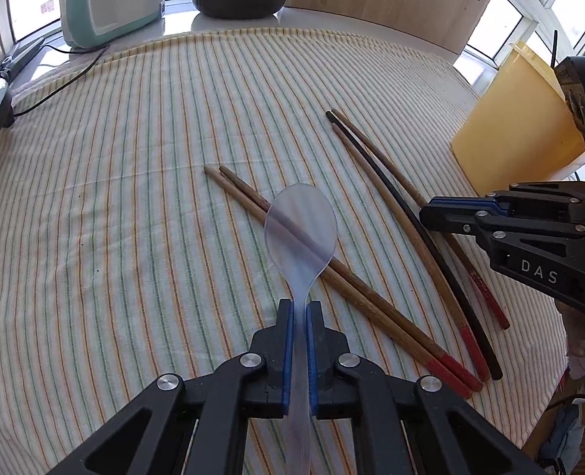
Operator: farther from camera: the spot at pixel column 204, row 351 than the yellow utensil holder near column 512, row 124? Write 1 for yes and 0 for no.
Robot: 0
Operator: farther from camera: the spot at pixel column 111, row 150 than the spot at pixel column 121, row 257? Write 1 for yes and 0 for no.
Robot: 1
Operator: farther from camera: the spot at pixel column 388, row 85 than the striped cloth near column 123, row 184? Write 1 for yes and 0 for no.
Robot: 1
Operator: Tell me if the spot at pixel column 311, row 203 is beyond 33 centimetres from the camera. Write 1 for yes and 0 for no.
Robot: 0
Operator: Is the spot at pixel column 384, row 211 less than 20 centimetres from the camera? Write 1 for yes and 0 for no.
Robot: 1
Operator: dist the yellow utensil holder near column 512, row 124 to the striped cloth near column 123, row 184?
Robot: approx 28.9 centimetres
